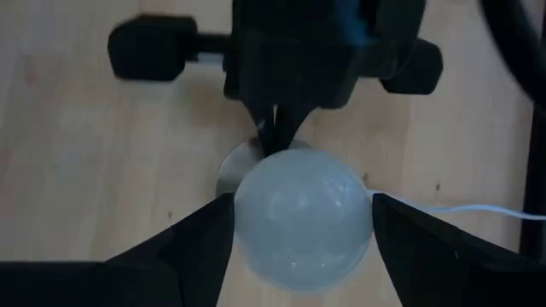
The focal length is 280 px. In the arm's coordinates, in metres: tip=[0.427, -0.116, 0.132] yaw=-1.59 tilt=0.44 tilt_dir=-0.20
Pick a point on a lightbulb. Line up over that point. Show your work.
Lightbulb: pixel (304, 227)
Where the gripper would land: (301, 201)
Gap right in the picture ≈ 0.000 m
Gap up in the picture ≈ -0.009 m
Picture right, in the arm's axes = (cos(yaw), sin(yaw)) = (cos(-1.59), sin(-1.59)) = (-0.019, -1.000)
Picture up, in the arm's axes = (-sin(yaw), cos(yaw)) = (1.000, -0.019)
Move = gap right · picture right + gap up · picture up = 0.000 · (-0.019, -1.000) + (-0.009) · (1.000, -0.019) = (-0.009, 0.000) m
Goal = tip + move = (0.427, -0.116) + (-0.009, 0.000) = (0.418, -0.116) m
Length of the move = √((-0.009)² + 0.000²) = 0.009 m
Already lined up (within 0.02 m)? 0.009 < 0.02, so yes
